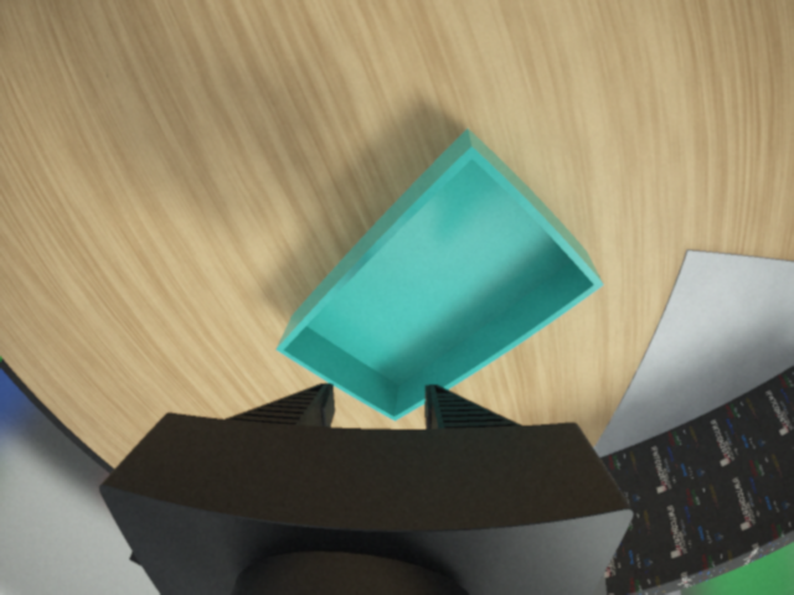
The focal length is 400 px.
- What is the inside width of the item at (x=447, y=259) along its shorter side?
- Approx. 7.9 centimetres
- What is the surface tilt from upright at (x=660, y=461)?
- Approx. 0°
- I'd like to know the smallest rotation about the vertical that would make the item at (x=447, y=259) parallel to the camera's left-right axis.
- Approx. 50°
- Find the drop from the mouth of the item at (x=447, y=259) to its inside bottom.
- Approx. 2.6 centimetres
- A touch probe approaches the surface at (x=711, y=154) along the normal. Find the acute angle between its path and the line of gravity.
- Approx. 0°
